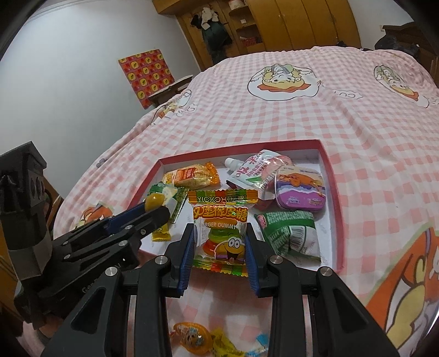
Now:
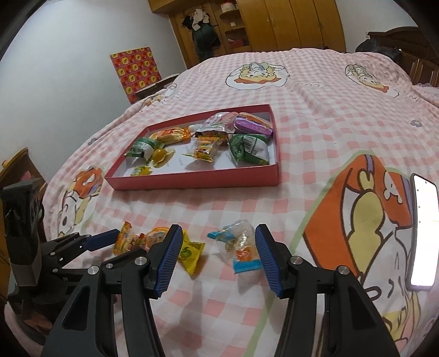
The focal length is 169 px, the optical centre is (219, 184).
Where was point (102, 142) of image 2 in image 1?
[111, 165]
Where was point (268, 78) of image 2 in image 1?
[295, 84]
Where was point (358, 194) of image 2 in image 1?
[410, 287]
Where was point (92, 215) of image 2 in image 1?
hidden
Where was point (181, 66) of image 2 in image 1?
[194, 67]
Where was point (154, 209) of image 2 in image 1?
hidden
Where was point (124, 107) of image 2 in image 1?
[136, 113]
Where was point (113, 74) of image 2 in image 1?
[123, 79]
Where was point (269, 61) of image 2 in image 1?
[293, 63]
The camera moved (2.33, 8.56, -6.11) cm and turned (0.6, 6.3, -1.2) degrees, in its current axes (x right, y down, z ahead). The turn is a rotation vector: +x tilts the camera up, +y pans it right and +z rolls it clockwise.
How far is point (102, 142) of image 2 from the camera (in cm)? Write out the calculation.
In image 1: (111, 165)
Lens distortion: too large to triangulate
Depth ≈ 48.3 cm
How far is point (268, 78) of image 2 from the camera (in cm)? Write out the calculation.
In image 1: (295, 84)
Lens distortion: too large to triangulate
Depth ≈ 54.1 cm
